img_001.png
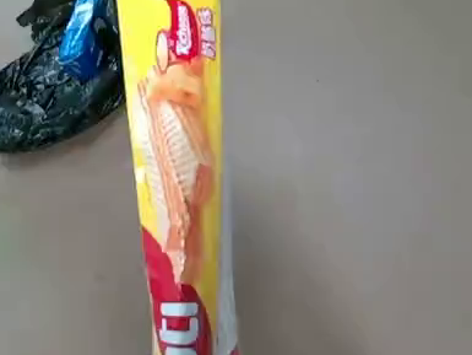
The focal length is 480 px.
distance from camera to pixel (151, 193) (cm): 11.4
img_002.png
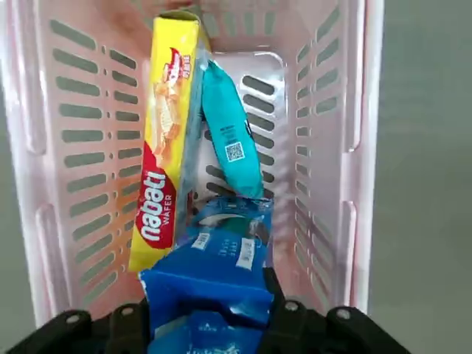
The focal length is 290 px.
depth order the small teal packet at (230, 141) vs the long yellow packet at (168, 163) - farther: small teal packet
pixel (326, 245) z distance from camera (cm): 19.2
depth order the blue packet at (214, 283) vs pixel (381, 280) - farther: pixel (381, 280)
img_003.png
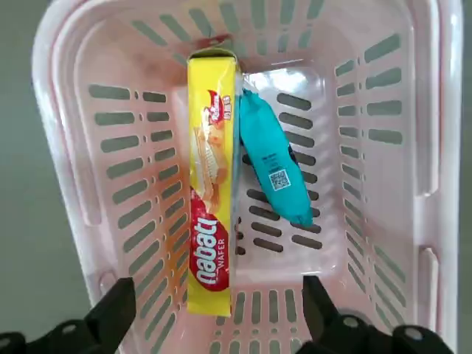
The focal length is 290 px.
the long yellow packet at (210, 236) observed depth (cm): 20.9
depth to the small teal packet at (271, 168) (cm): 24.4
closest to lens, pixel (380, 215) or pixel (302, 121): pixel (380, 215)
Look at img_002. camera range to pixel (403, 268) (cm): 31.5
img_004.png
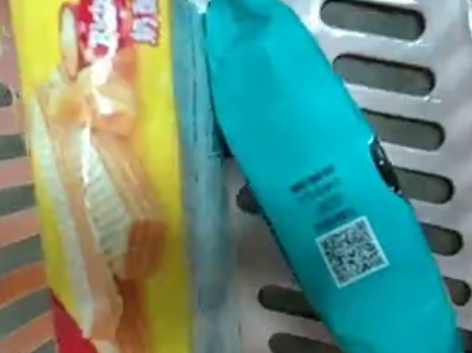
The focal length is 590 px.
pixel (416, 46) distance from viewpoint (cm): 19.6
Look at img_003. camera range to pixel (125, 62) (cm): 19.0
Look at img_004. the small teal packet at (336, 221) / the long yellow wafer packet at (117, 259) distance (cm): 6.6
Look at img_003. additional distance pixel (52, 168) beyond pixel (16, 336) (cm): 21.7
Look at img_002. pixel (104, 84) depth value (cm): 22.6
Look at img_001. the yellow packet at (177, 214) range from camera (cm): 11.4
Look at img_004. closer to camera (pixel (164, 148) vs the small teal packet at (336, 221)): pixel (164, 148)
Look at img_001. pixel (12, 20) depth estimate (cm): 104.7
